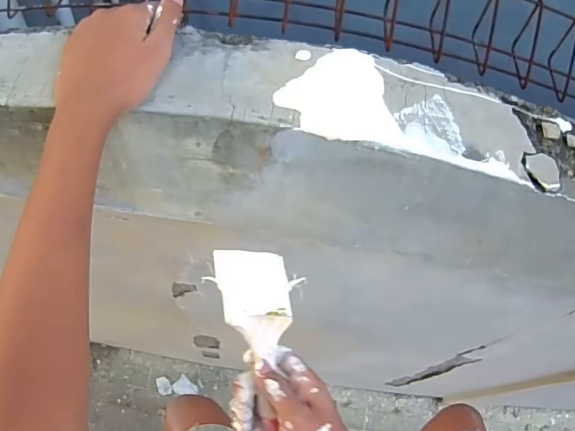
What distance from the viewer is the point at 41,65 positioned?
369 millimetres

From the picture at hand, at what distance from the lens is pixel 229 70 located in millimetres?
381

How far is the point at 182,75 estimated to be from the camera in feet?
1.246

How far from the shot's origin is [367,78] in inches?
15.13

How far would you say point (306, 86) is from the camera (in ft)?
1.250
